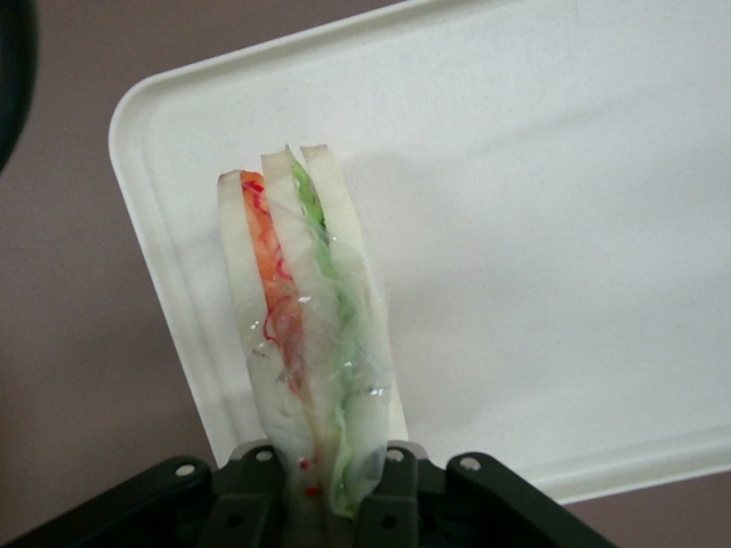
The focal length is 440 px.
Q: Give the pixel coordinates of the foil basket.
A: I can't find the foil basket in this picture.
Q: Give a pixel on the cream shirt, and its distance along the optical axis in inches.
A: I can't see the cream shirt here.
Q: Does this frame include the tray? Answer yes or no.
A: yes
